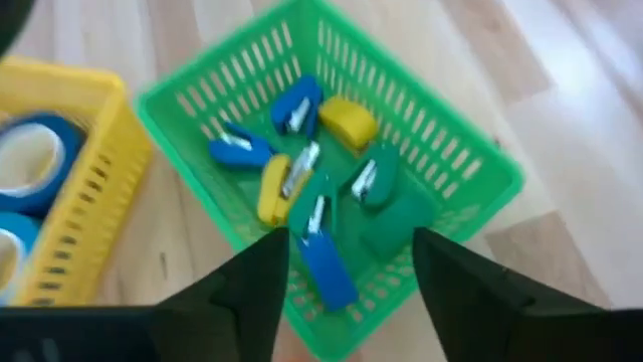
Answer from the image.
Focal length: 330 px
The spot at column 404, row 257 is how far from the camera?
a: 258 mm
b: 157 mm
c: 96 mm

b: 157 mm

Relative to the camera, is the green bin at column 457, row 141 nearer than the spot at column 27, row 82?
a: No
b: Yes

b: Yes

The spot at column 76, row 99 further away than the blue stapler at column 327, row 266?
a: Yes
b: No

a: Yes

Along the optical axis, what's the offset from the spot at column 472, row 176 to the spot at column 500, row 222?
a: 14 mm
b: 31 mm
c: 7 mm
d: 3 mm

b: 31 mm

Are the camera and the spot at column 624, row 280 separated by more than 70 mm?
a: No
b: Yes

b: Yes

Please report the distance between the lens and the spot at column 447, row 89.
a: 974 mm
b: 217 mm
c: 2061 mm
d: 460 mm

b: 217 mm

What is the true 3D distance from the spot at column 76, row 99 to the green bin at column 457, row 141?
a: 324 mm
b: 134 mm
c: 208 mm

c: 208 mm

